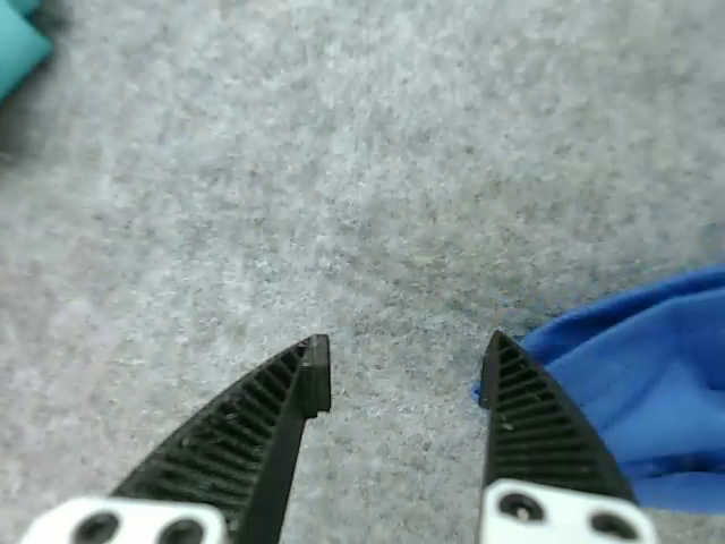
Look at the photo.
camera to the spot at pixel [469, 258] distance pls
14 cm
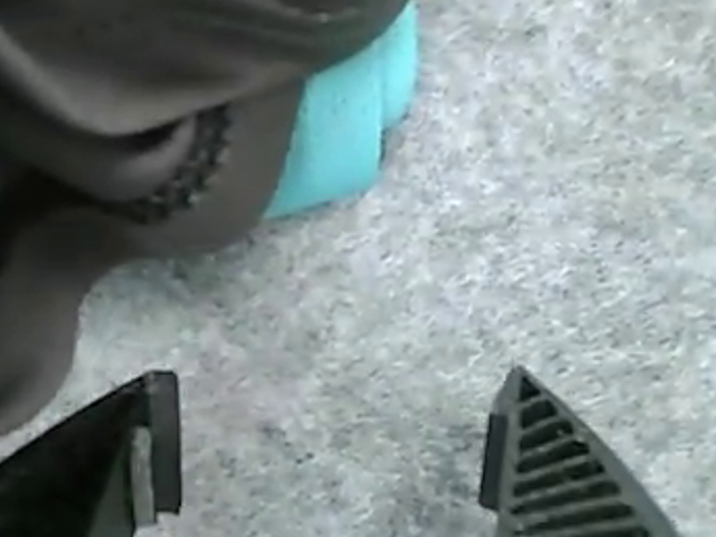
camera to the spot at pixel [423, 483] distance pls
15 cm
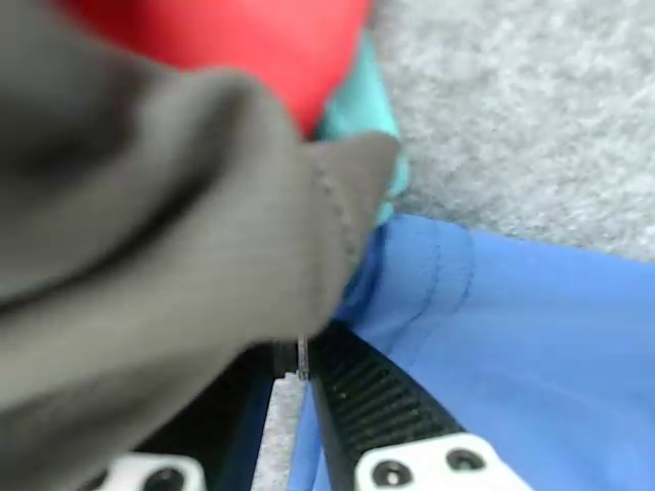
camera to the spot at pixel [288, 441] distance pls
15 cm
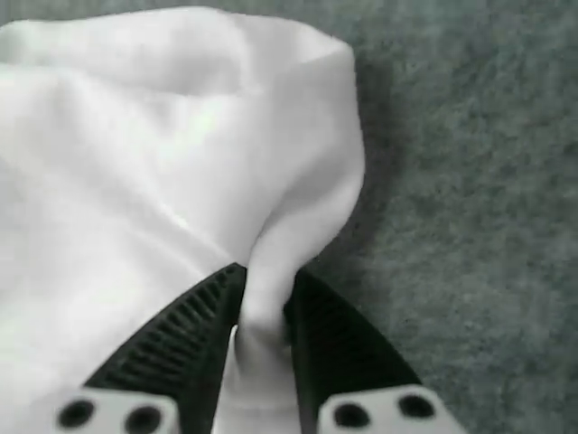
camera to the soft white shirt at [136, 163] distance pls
13 cm
